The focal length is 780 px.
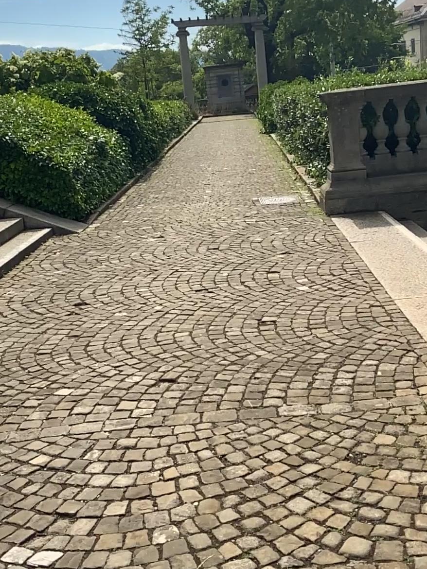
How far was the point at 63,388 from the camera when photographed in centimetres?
437

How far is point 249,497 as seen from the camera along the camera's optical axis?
299cm

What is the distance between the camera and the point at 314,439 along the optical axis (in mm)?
3415

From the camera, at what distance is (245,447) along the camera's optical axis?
134 inches

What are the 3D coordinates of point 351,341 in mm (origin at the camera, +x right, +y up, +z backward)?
(811, -333, -4559)

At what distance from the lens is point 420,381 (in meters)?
3.95

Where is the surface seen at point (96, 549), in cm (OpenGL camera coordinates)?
(-41, -92, -277)

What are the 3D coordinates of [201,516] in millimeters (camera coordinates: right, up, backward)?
(-41, -847, -2898)

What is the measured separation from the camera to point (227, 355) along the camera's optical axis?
177 inches

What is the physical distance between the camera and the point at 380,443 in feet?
10.9

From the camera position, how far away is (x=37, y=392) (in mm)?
4378

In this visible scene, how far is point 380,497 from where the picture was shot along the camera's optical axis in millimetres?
2888
